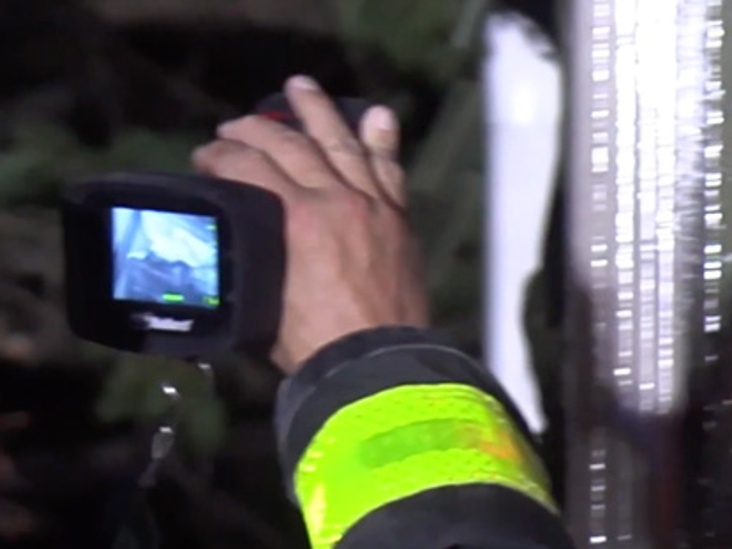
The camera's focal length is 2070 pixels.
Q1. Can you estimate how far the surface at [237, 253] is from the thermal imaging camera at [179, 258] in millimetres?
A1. about 55 millimetres

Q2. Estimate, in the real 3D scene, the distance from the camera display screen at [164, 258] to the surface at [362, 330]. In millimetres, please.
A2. about 140 millimetres

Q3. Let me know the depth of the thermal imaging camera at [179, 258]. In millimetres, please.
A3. about 1195 millimetres

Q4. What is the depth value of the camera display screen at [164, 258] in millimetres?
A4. about 1201 millimetres

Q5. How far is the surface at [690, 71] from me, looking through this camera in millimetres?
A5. about 1192 millimetres

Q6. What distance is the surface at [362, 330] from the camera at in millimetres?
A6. about 1123 millimetres

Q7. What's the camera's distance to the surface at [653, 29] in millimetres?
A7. about 1195 millimetres

